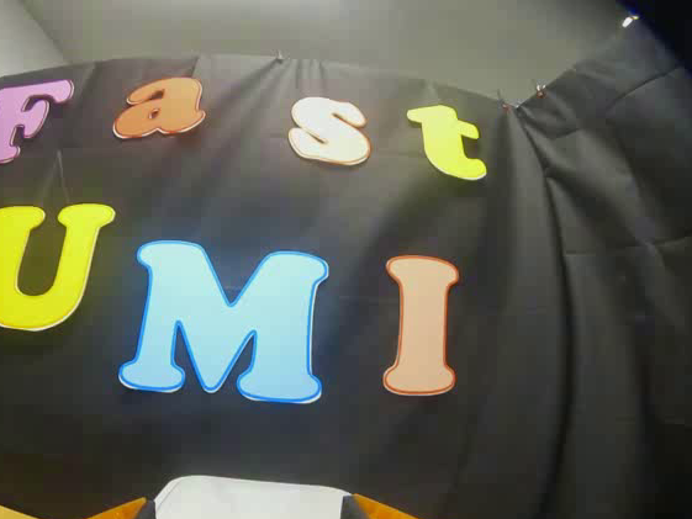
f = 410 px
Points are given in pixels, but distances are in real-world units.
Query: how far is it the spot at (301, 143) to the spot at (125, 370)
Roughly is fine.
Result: about 0.66 m
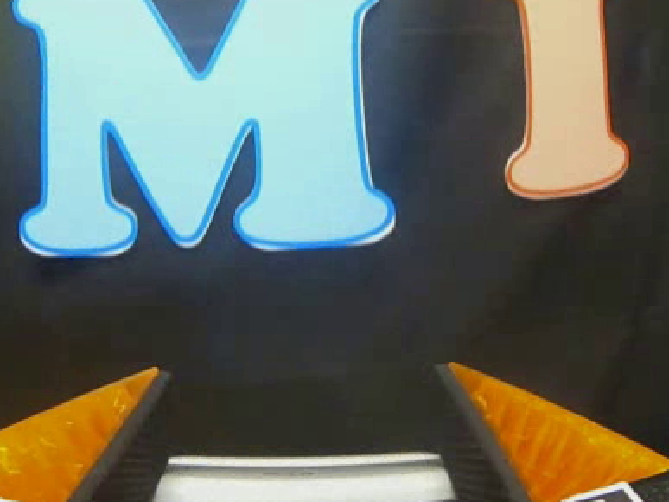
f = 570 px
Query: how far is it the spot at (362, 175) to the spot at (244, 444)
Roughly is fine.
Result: about 0.34 m
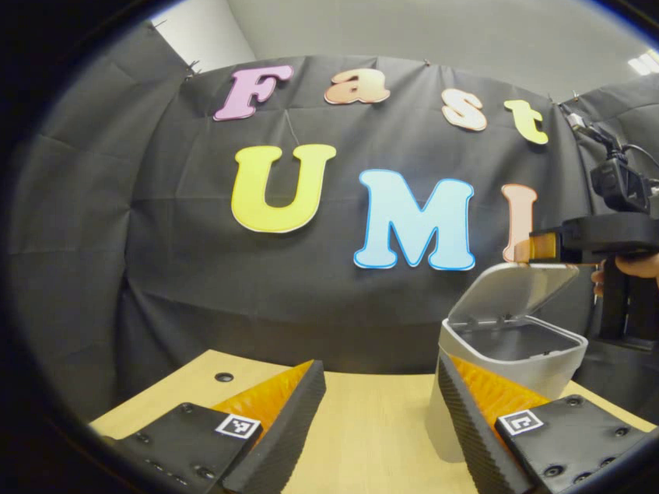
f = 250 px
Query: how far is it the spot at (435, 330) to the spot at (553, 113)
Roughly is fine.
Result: about 1.45 m
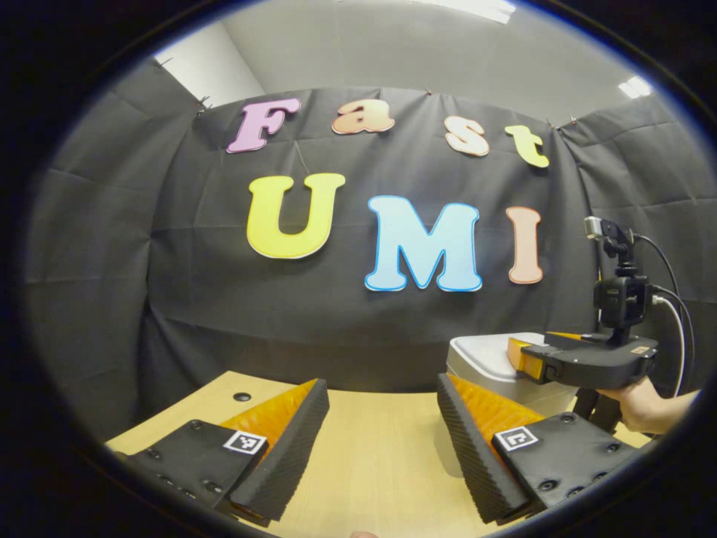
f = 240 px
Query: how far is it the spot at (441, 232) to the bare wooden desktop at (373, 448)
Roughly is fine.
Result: about 0.76 m
